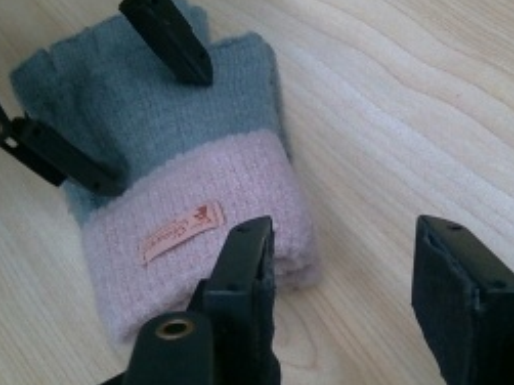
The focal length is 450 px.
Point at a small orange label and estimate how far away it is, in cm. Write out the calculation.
Location: (203, 218)
Endpoints: (139, 252), (219, 210)
Size in the image = √((219 − 139)² + (252 − 210)²) = 90 px
True size ≈ 3.1 cm
Distance = focal length × true size ÷ size in the image = 450 × 3.1 ÷ 90 = 15.5 cm
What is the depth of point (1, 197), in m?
0.206
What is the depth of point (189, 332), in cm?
6.7
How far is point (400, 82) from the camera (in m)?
0.195
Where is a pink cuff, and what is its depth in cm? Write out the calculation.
Location: (154, 236)
Endpoints: (89, 267), (304, 199)
Size in the image = √((304 − 89)² + (267 − 199)²) = 225 px
True size ≈ 8.1 cm
Distance = focal length × true size ÷ size in the image = 450 × 8.1 ÷ 225 = 16.2 cm
